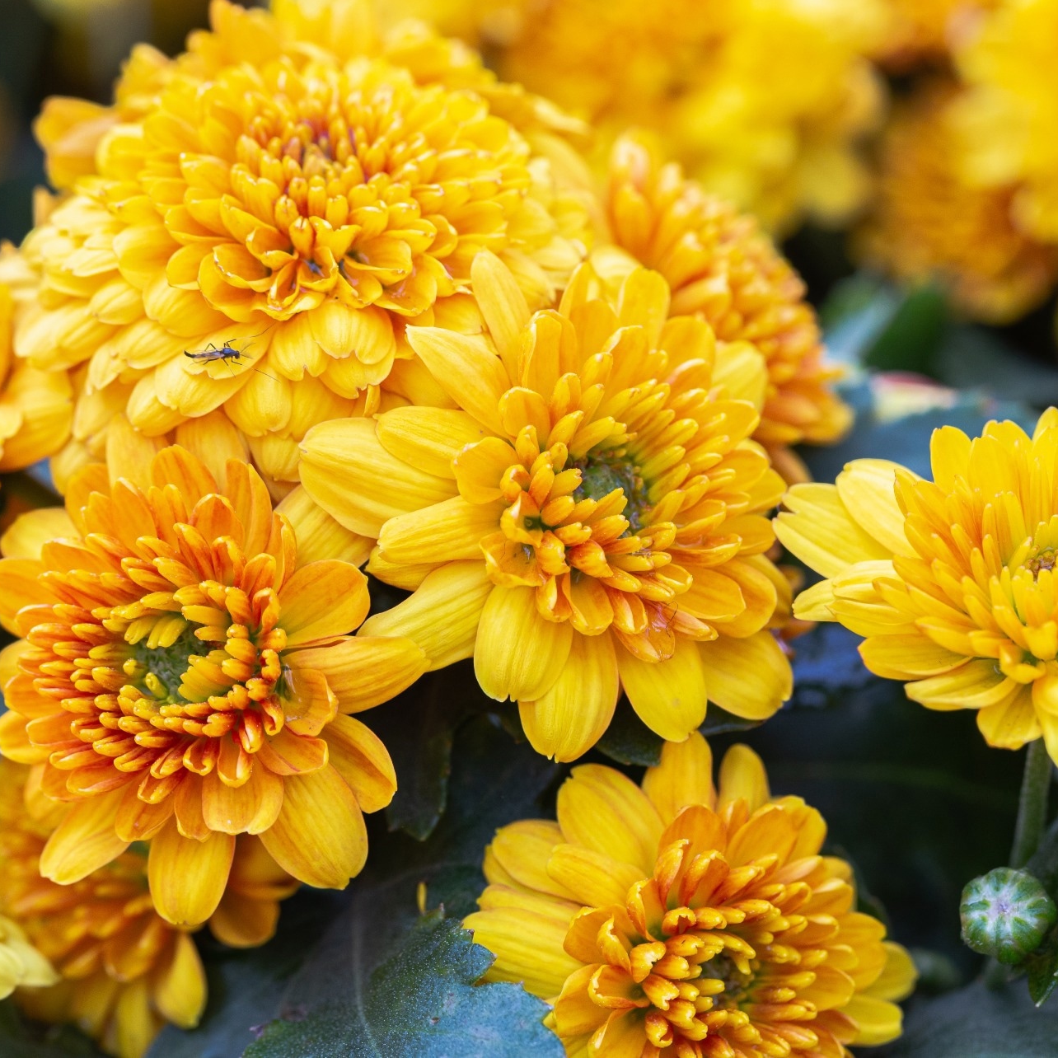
* **distance camera to the deep orange flower head at pixel (190, 682):** 180 mm.
* **direct distance the dark green leaf at pixel (419, 1008)–the deep orange flower head at pixel (190, 682):** 38 mm.
* **the orange chrysanthemum at pixel (284, 216) camera depth:** 188 mm.
* **line length the surface at (368, 598) to the yellow petal at pixel (518, 646):** 14 mm.
* **the yellow petal at pixel (518, 646) z distance from camera:** 181 mm.
* **depth to the dark green leaf at pixel (419, 1008):** 186 mm.
* **the orange chrysanthemum at pixel (284, 216) to the surface at (828, 662) dist:** 75 mm.
* **the surface at (254, 308) depth (from camera):** 187 mm.
